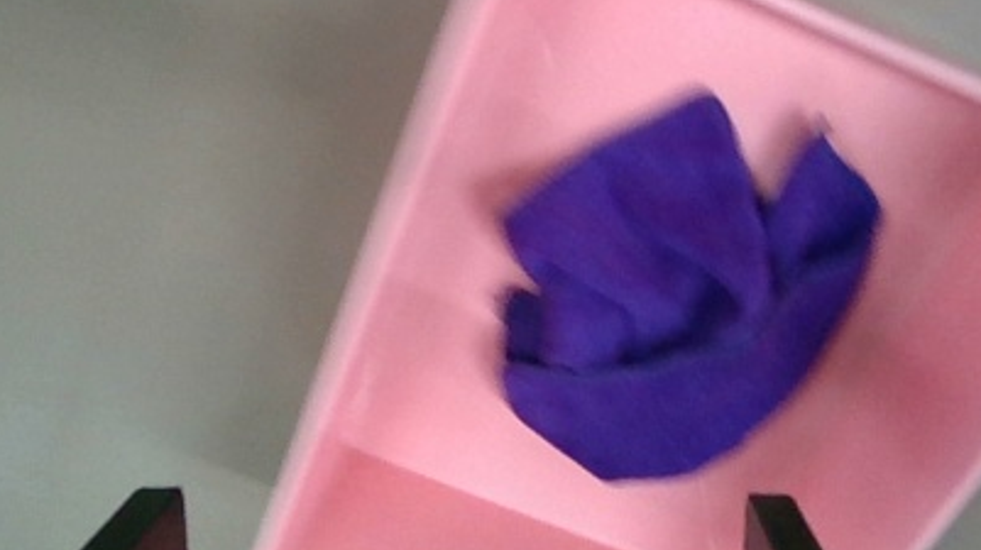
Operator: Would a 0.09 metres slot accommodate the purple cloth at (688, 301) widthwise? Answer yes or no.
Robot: No
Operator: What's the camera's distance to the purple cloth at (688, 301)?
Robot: 0.420 metres
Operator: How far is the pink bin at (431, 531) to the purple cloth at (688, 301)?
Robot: 0.180 metres
